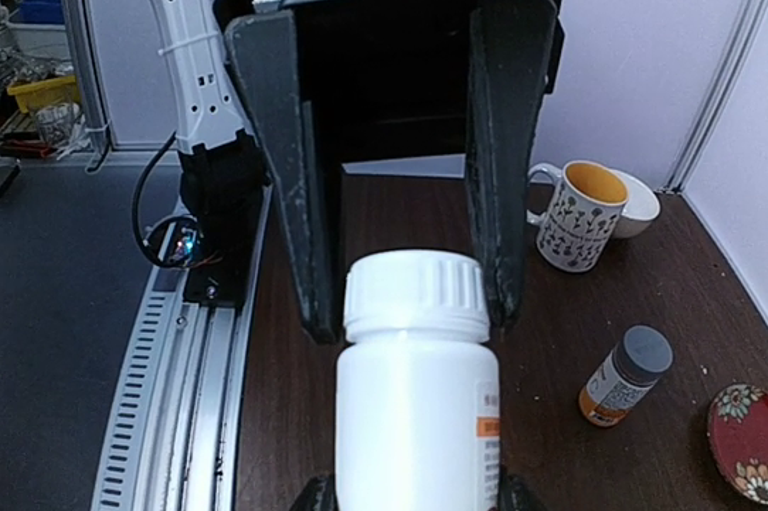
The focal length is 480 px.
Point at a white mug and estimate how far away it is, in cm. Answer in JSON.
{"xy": [580, 218], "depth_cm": 53.6}
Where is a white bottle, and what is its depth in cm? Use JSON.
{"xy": [417, 378], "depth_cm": 8.0}
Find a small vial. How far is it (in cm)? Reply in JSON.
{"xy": [639, 357], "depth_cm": 37.5}
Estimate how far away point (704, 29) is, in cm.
63.2
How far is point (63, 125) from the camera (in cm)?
65.2
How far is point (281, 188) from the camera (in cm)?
9.9
